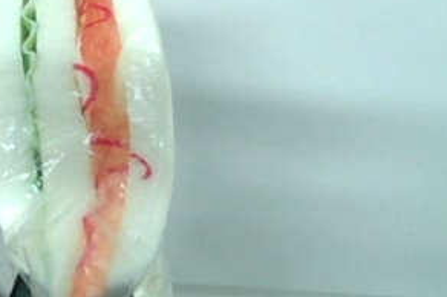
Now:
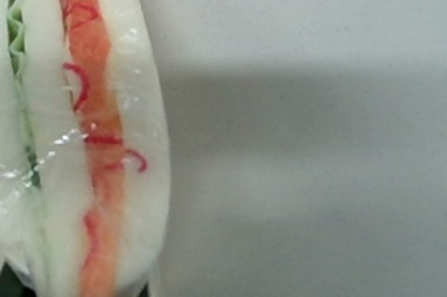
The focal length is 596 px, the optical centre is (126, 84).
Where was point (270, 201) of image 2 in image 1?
[364, 184]
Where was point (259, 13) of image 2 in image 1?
[372, 80]
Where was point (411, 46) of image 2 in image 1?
out of view
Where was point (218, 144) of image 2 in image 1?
[339, 149]
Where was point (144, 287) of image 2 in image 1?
on the gripper
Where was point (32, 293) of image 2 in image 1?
on the gripper
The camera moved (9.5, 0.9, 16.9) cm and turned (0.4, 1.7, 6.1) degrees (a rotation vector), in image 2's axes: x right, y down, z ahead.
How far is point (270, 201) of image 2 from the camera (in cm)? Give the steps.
In image 1: (364, 184)
Lens distortion: small
Corrected for the turn = (364, 184) rotated by (-0.4, -1.7, -6.1) degrees = (353, 162)
Disparity in x = 353 - 270 = 83 px
Pixels from centre = 353 - 126 = 227 px
Depth = (focal length × move right - pixels from centre × move ahead) / disparity = (596 × 9.5 - 227 × 16.9) / 83 = (5662 - 3836.3) / 83 = 1825.7 / 83 = 22.0 cm
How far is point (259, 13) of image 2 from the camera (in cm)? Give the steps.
In image 1: (372, 80)
Lens distortion: small
Corrected for the turn = (372, 80) rotated by (-0.4, -1.7, -6.1) degrees = (350, 59)
Disparity in x = 350 - 259 = 91 px
Pixels from centre = 350 - 126 = 224 px
Depth = (focal length × move right - pixels from centre × move ahead) / disparity = (596 × 9.5 - 224 × 16.9) / 91 = (5662 - 3785.6) / 91 = 1876.4 / 91 = 20.6 cm
